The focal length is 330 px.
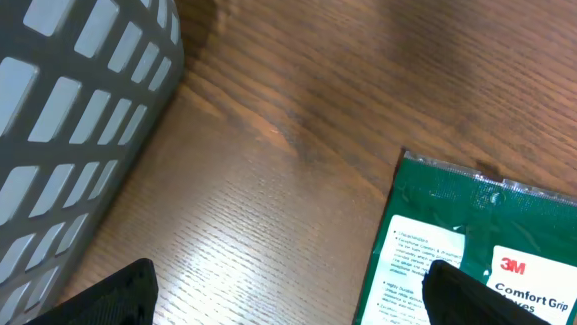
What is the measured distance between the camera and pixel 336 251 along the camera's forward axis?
231 mm

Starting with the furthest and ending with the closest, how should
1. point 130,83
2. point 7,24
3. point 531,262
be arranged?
point 531,262
point 130,83
point 7,24

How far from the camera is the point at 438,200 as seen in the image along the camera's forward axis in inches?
8.67

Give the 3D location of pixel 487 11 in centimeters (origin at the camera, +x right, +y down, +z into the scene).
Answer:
(14.3, -10.9, 23.2)

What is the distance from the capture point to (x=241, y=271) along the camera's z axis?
0.767 ft

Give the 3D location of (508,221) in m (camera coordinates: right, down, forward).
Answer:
(0.146, 0.039, 0.214)

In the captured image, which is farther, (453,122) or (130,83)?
(453,122)

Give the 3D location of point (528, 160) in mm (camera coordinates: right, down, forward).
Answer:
(170, -1, 228)

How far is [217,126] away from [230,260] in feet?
0.321

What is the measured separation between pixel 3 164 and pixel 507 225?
0.267m

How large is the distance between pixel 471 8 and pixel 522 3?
0.036m

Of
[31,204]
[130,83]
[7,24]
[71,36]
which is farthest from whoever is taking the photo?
[130,83]

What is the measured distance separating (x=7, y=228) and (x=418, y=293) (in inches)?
8.88

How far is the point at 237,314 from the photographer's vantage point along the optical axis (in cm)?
23.3

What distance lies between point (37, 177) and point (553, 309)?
298 millimetres

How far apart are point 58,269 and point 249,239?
0.120 m

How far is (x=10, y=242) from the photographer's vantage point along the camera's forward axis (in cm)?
13.4

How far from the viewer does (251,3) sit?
0.240m

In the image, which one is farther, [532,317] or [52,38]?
[52,38]

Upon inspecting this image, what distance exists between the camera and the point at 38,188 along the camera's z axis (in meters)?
0.134

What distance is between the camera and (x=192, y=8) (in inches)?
9.51

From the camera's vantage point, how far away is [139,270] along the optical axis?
0.292 feet

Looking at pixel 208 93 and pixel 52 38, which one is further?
pixel 208 93
